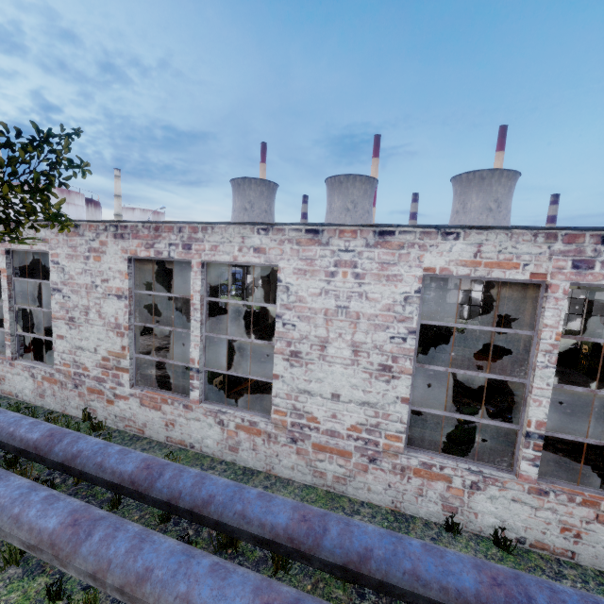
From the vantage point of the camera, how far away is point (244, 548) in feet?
15.0

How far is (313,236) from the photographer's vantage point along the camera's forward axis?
5.45 meters

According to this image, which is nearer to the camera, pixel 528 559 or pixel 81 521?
pixel 81 521

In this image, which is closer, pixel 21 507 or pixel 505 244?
pixel 21 507

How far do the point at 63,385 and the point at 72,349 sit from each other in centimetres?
109

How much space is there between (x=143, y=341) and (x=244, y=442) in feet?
35.7

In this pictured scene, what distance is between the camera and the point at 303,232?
5.50 metres

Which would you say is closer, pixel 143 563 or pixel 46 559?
pixel 143 563

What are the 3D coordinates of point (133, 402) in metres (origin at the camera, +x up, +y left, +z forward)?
(-2.41, 4.04, 7.25)

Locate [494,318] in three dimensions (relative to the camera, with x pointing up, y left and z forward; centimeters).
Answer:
(-85, -984, 1547)

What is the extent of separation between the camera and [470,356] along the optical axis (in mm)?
13383

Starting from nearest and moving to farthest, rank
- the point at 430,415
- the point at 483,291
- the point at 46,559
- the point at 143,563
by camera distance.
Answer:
the point at 143,563 → the point at 46,559 → the point at 430,415 → the point at 483,291

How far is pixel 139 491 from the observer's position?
165 inches

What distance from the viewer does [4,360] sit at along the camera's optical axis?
8672 mm

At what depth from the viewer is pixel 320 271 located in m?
5.47

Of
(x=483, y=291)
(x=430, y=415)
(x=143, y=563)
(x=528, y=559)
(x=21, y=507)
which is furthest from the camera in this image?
(x=483, y=291)

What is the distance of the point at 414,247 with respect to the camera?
4.93 meters

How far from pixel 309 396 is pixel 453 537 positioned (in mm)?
3238

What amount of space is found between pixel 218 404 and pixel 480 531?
209 inches

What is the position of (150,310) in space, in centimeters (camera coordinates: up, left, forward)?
(-49, 835, 1664)

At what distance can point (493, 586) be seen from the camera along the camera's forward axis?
2994 mm

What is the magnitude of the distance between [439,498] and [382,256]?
428 cm

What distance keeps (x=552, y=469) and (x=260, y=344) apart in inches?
462
